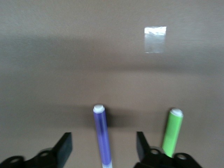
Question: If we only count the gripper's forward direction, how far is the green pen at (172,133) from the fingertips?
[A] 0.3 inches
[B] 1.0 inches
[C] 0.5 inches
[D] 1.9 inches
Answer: B

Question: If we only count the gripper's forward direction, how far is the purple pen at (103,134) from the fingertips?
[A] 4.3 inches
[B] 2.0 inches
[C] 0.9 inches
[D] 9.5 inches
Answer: C

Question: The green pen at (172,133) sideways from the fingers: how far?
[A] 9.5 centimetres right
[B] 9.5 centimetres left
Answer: A

